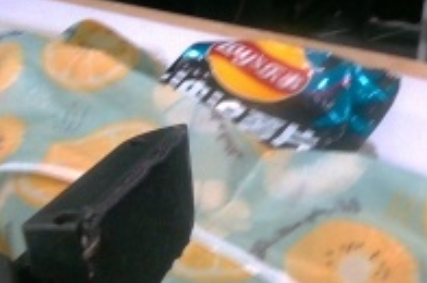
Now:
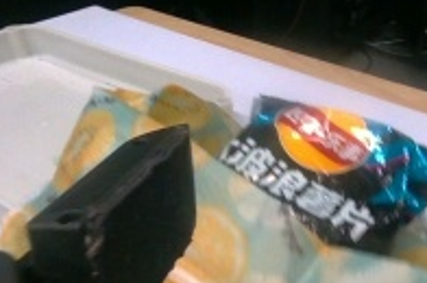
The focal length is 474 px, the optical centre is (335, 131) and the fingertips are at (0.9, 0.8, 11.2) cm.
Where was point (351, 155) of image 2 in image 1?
[291, 84]
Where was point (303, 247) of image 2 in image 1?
[243, 149]
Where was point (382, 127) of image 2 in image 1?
[321, 54]
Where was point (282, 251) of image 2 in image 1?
[219, 156]
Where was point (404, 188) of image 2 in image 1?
[347, 110]
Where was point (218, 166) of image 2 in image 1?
[140, 79]
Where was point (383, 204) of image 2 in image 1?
[326, 126]
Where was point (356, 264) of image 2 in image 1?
[301, 160]
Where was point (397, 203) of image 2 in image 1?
[341, 125]
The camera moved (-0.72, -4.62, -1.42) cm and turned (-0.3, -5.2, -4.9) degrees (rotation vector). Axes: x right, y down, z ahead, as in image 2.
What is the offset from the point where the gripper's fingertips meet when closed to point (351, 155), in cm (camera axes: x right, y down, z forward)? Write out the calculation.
Match in image 1: (291, 84)
Lens distortion: small
Without the rotation = (291, 84) rotated by (0.3, 5.2, 4.9) degrees = (338, 80)
Shift in y = 80 - 155 = -75 px
Pixels from centre = 80 - 131 = -51 px
Depth = (focal length * move down - pixels from centre * move ahead) / shift = (474 * (-4.62) - (-51) * (-1.42)) / (-75) = (-2189.88 - 72.42) / (-75) = -2262.3 / (-75) = 30.2 cm
Right of the camera = (x - centre x) * depth / focal length = (351 - 335) * 30.2 / 474 = 1.0 cm
Down from the camera = (y - centre y) * depth / focal length = (155 - 131) * 30.2 / 474 = 1.5 cm
From the fingertips = (right, down, depth) - fingertips = (1.0, 1.5, 30.2) - (0.9, 0.8, 11.2) = (0.1, 0.7, 19.0) cm
Between the fingers? no
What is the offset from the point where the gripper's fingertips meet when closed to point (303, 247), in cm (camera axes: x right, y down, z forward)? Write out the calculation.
Match in image 1: (243, 149)
Lens distortion: small
Without the rotation = (243, 149) rotated by (0.3, 5.2, 4.9) degrees = (286, 140)
Shift in y = 140 - 247 = -107 px
Pixels from centre = 140 - 131 = 9 px
Depth = (focal length * move down - pixels from centre * move ahead) / shift = (474 * (-4.62) - 9 * (-1.42)) / (-107) = (-2189.88 - (-12.78)) / (-107) = -2177.1 / (-107) = 20.3 cm
Right of the camera = (x - centre x) * depth / focal length = (303 - 335) * 20.3 / 474 = -1.4 cm
Down from the camera = (y - centre y) * depth / focal length = (247 - 131) * 20.3 / 474 = 5.0 cm
From the fingertips = (right, down, depth) - fingertips = (-1.4, 5.0, 20.3) - (0.9, 0.8, 11.2) = (-2.3, 4.2, 9.1) cm
Between the fingers? no
